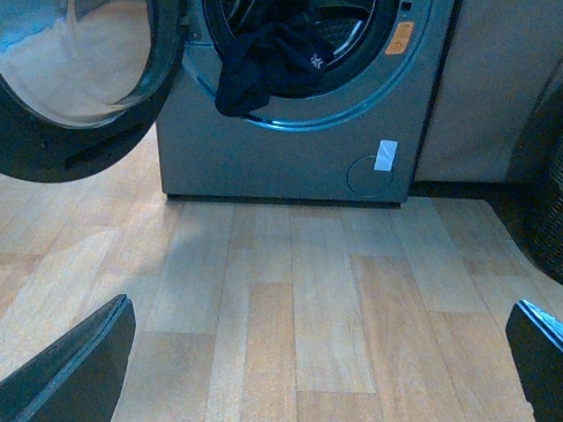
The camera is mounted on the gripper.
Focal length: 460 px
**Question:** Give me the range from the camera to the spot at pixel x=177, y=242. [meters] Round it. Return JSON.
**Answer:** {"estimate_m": 1.05}

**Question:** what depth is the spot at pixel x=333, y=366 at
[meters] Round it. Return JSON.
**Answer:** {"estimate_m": 0.78}

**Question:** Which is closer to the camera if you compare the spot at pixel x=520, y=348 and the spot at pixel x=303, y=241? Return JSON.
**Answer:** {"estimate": "spot at pixel x=520, y=348"}

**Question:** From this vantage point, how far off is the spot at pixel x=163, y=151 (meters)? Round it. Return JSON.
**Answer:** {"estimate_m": 1.06}

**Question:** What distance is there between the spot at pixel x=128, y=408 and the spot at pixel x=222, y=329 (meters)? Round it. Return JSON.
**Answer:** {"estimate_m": 0.22}

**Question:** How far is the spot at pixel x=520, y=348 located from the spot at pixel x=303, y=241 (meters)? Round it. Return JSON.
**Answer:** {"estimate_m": 0.98}

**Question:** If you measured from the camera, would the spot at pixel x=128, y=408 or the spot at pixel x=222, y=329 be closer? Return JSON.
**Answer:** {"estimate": "spot at pixel x=128, y=408"}

